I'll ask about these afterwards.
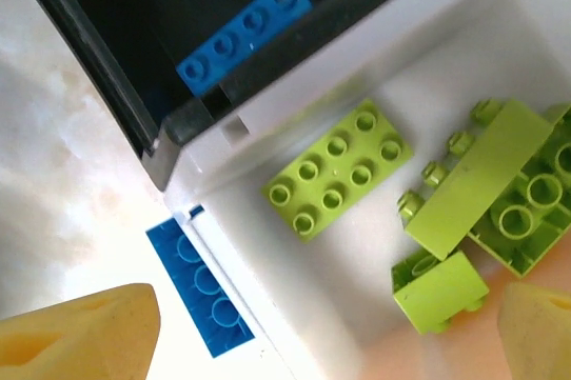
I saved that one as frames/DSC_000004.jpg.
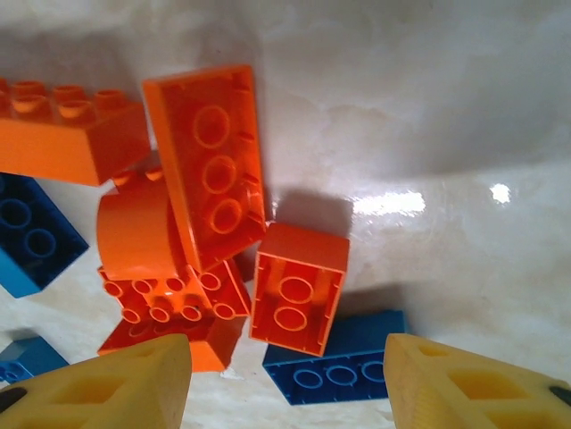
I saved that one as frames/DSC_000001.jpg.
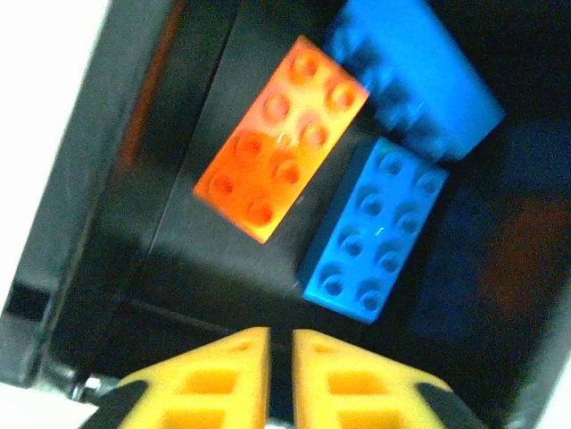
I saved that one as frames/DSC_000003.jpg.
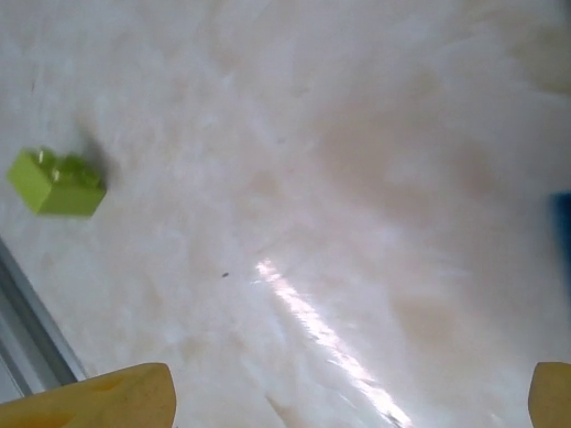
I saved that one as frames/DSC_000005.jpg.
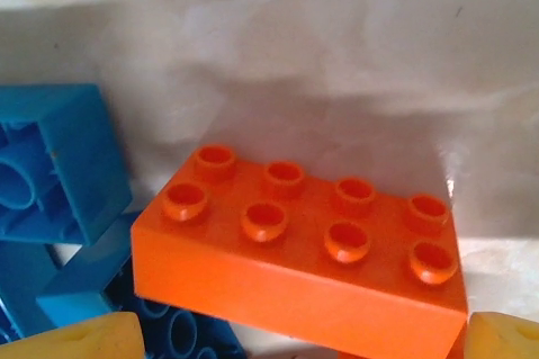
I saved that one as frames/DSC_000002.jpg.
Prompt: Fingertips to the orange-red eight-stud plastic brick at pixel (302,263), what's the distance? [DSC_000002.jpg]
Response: 0.022m.

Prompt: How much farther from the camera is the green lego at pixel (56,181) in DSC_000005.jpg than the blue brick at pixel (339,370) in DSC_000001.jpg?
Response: 0.064m.

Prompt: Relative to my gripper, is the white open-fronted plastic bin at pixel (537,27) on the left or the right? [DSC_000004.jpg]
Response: Right.

